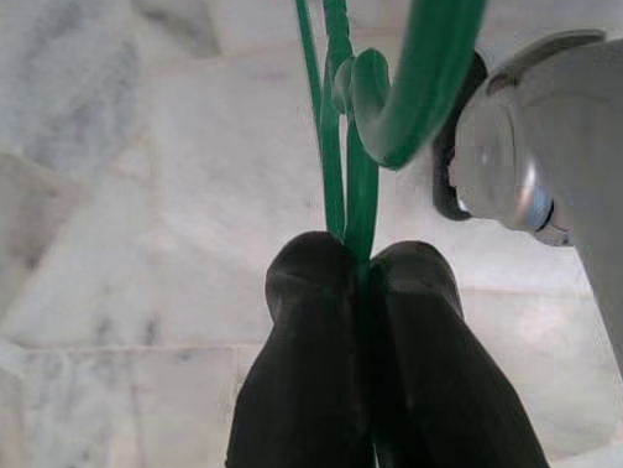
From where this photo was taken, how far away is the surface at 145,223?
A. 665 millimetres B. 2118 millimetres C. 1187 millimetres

A

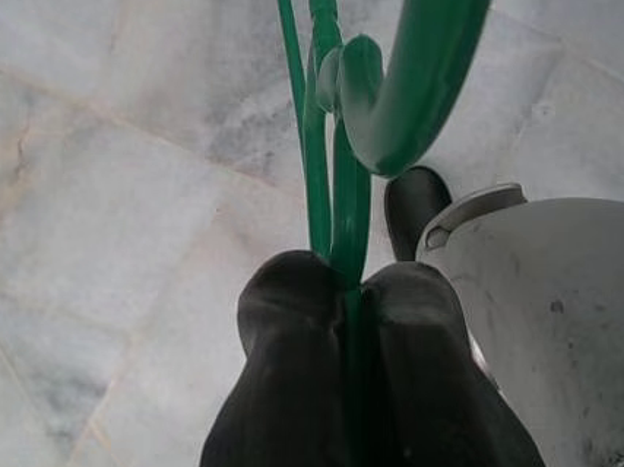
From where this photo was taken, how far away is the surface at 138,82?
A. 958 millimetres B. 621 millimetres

B

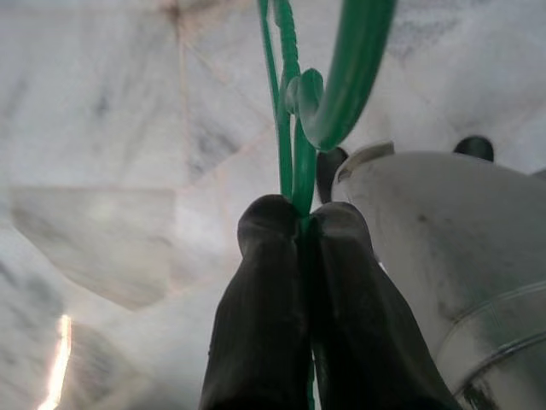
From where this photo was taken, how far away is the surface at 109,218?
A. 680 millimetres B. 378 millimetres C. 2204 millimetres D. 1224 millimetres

A

